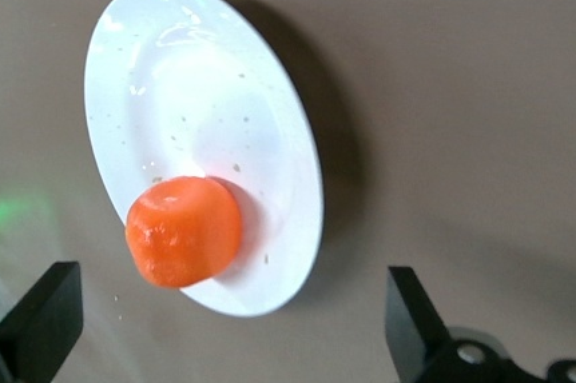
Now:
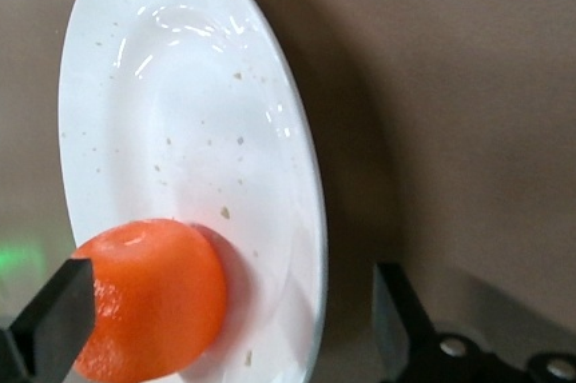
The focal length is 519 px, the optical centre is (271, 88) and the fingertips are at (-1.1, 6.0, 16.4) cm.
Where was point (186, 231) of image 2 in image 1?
[210, 184]
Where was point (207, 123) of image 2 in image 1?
[218, 107]
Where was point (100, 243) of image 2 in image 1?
[148, 199]
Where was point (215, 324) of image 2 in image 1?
[236, 242]
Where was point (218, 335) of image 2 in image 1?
[239, 248]
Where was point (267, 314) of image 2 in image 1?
[276, 230]
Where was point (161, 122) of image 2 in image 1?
[176, 106]
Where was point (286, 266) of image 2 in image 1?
[287, 199]
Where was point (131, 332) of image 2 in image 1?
[188, 253]
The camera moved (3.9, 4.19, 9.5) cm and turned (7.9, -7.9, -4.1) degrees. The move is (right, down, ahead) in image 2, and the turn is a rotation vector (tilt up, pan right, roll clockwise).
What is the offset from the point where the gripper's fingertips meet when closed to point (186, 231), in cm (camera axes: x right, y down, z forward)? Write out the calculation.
In image 1: (210, 184)
Lens distortion: small
Without the rotation = (210, 184) rotated by (-7.9, 7.9, 4.1) degrees = (272, 257)
Shift in x = 272 - 186 = 86 px
Pixels from centre = 272 - 271 = 1 px
Depth = (focal length * move right - pixels from centre * move ahead) / shift = (519 * 3.9 - 1 * 9.5) / 86 = (2024.1 - 9.5) / 86 = 2014.6 / 86 = 23.4 cm
Right of the camera = (x - centre x) * depth / focal length = (186 - 271) * 23.4 / 519 = -3.8 cm
Down from the camera = (y - centre y) * depth / focal length = (231 - 88) * 23.4 / 519 = 6.4 cm
Offset = (right, down, depth) - fingertips = (-3.8, 6.4, 23.4) - (-1.1, 6.0, 16.4) = (-2.7, 0.4, 7.0) cm
If I closed now, would that point be between the fingertips? no
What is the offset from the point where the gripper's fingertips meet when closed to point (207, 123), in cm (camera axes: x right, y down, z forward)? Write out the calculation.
In image 1: (218, 107)
Lens distortion: small
Without the rotation = (218, 107) rotated by (-7.9, 7.9, 4.1) degrees = (286, 178)
Shift in x = 286 - 207 = 79 px
Pixels from centre = 286 - 271 = 15 px
Depth = (focal length * move right - pixels from centre * move ahead) / shift = (519 * 3.9 - 15 * 9.5) / 79 = (2024.1 - 142.5) / 79 = 1881.6 / 79 = 23.8 cm
Right of the camera = (x - centre x) * depth / focal length = (207 - 271) * 23.8 / 519 = -2.9 cm
Down from the camera = (y - centre y) * depth / focal length = (123 - 88) * 23.8 / 519 = 1.6 cm
Offset = (right, down, depth) - fingertips = (-2.9, 1.6, 23.8) - (-1.1, 6.0, 16.4) = (-1.8, -4.4, 7.4) cm
If I closed now, would that point be between the fingertips? no
